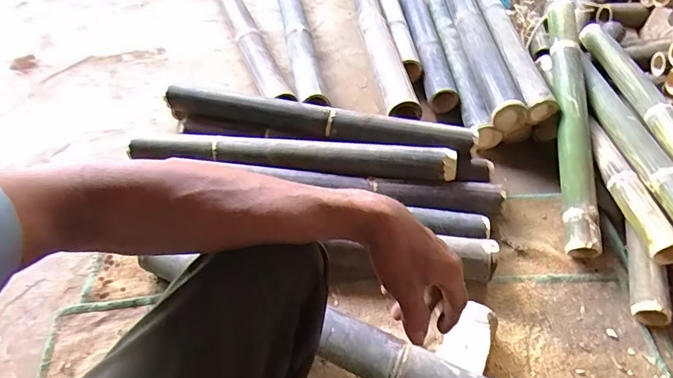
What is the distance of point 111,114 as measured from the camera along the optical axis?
1.08 meters

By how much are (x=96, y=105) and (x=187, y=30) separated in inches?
13.21

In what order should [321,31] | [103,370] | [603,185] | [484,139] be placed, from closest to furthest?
[103,370], [603,185], [484,139], [321,31]

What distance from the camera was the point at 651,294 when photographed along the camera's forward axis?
758 mm

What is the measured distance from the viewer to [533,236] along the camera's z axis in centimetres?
88.8

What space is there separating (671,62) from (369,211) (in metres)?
0.98

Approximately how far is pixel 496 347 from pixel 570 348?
0.12 m

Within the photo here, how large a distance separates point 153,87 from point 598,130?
1037 millimetres

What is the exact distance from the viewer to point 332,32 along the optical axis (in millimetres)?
1305

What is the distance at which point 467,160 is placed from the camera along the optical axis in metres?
0.92

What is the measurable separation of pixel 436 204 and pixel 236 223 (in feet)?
1.87

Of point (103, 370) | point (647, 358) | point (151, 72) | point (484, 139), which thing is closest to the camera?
point (103, 370)

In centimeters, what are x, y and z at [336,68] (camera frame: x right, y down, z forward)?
(0.2, -32.6, 123.9)

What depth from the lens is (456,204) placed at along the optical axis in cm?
86.9

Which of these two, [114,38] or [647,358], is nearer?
[647,358]

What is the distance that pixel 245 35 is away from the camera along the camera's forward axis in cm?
117.9

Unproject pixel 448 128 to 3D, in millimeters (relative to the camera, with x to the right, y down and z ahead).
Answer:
(223, -121, 906)

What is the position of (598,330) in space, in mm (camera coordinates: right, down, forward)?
(440, 237, 772)

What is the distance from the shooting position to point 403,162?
34.85 inches

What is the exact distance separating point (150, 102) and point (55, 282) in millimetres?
465

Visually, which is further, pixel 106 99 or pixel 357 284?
pixel 106 99

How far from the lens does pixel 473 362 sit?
69.9 cm

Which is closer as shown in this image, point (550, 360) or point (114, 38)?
point (550, 360)
